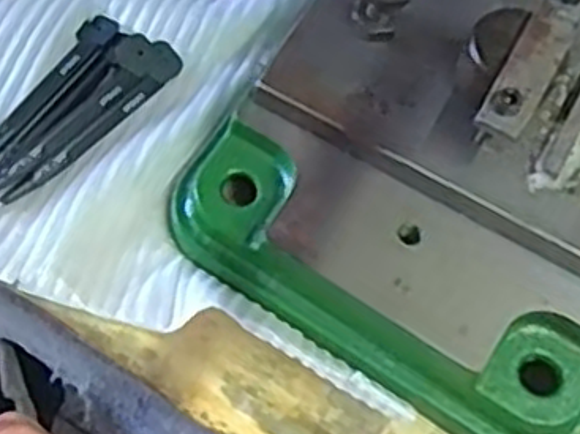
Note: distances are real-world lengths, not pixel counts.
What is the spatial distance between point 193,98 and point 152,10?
0.047 m

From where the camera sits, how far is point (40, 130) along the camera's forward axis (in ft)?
1.234

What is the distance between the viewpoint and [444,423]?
14.08 inches

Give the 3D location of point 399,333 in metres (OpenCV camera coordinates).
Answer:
(0.034, 0.038, 0.339)

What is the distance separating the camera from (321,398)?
35.7cm

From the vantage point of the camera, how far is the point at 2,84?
38.5cm

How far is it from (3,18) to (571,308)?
0.819ft

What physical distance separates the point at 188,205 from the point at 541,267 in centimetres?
12.5

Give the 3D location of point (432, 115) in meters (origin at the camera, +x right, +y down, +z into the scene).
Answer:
(0.049, -0.037, 0.357)

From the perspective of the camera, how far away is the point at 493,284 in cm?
34.7

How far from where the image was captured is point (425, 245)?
13.72 inches

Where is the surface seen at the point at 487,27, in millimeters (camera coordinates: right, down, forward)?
(67, -67, 350)

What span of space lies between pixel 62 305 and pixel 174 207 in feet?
0.193

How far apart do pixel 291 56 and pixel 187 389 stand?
12.7 cm

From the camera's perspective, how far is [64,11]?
0.402 meters

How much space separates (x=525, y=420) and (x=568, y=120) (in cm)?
10.4

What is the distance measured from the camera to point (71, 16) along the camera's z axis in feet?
1.315

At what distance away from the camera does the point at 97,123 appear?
0.381m
